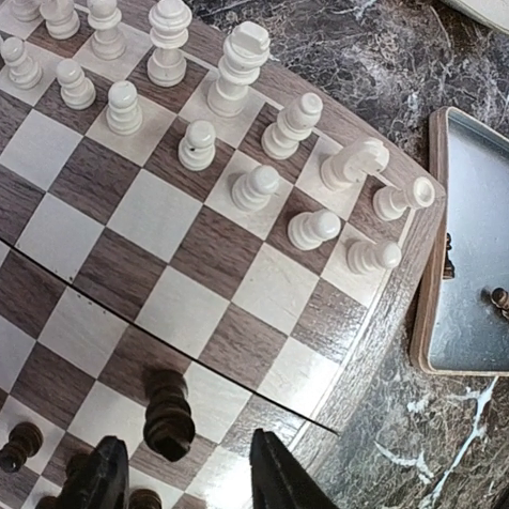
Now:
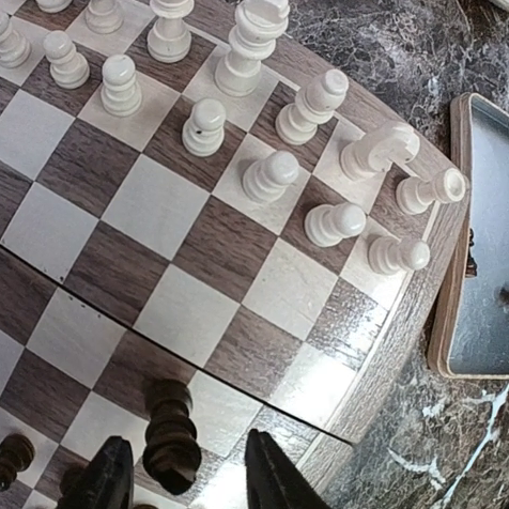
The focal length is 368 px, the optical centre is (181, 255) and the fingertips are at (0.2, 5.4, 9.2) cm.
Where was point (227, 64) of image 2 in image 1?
[217, 88]
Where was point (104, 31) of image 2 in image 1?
[108, 57]
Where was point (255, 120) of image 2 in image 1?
[243, 137]
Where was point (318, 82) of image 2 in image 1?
[295, 104]
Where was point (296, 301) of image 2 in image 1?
[281, 298]
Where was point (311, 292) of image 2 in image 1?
[295, 291]
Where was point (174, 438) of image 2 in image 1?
[171, 413]
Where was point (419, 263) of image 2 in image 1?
[392, 263]
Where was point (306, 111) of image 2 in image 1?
[286, 130]
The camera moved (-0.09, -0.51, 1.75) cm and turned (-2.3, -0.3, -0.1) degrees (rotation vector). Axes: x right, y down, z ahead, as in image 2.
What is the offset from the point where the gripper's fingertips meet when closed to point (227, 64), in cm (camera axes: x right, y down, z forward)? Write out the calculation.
Match in image 1: (217, 88)
Lens distortion: too large to triangulate
Depth by eye: about 12.4 cm
Right of the camera: about 1.7 cm
Down from the camera: about -7.1 cm
From the fingertips = (right, down, depth) - fingertips = (1.7, -7.1, 12.4) - (0.2, 5.4, 9.2) = (1.5, -12.5, 3.2) cm
Would closing now pinch that exact spot? no
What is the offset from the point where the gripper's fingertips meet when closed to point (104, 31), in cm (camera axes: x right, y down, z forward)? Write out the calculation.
Match in image 1: (108, 57)
Lens distortion: too large to triangulate
Depth by eye: about 13.4 cm
Right of the camera: about -3.3 cm
Down from the camera: about -9.5 cm
From the fingertips = (right, down, depth) - fingertips = (-3.3, -9.5, 13.4) - (0.2, 5.4, 9.2) = (-3.5, -14.9, 4.2) cm
Would closing now pinch that exact spot? no
